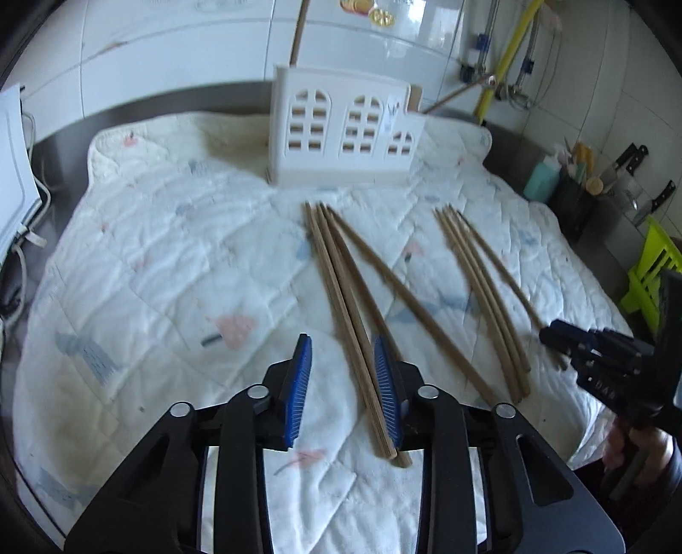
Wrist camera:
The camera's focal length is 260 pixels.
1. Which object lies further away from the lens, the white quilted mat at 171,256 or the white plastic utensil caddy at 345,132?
the white plastic utensil caddy
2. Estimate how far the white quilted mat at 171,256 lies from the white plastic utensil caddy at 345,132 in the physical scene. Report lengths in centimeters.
21.9 centimeters
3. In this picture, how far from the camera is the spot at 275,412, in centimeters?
7.0 centimeters
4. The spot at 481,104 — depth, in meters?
0.432 meters
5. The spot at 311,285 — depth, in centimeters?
19.7 centimeters
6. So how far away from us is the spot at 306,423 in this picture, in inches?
5.0 inches
